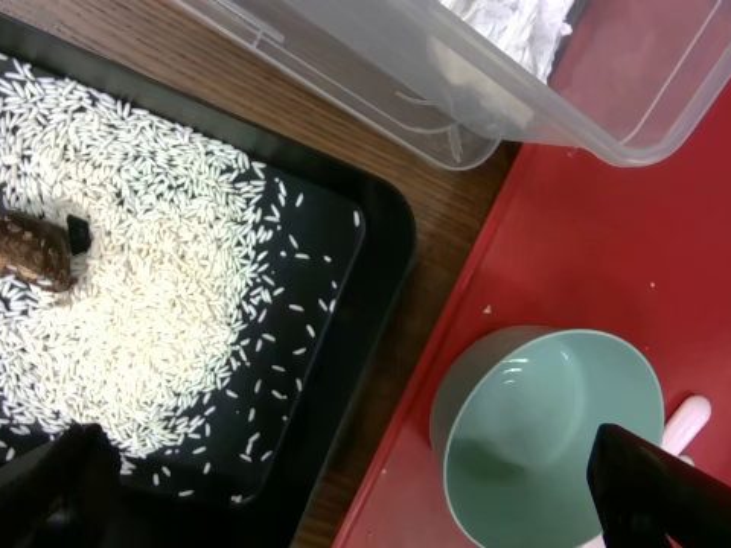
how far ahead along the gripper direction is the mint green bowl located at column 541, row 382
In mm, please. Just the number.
150

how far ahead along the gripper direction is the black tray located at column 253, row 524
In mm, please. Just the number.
94

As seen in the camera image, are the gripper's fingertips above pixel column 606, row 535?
yes

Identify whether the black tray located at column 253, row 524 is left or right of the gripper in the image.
left

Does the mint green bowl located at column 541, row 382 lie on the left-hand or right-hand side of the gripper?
right

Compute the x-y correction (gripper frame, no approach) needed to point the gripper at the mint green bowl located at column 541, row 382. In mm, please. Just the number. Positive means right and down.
105, 103

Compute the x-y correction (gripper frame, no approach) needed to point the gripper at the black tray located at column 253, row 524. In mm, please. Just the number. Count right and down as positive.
-49, 147

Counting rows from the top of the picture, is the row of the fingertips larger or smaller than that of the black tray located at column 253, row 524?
smaller

